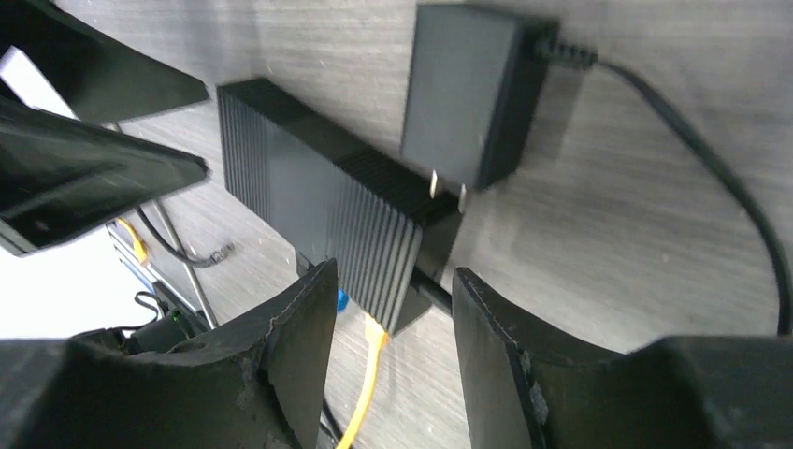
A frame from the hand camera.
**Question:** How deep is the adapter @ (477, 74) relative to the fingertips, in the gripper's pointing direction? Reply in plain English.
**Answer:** 1.9 cm.

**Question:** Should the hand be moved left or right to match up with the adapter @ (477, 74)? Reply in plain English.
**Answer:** It's right for the adapter @ (477, 74).

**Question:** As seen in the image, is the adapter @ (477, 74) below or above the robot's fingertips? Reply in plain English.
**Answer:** The adapter @ (477, 74) appears above the robot's fingertips in the image.

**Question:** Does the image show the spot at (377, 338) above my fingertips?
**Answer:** No.

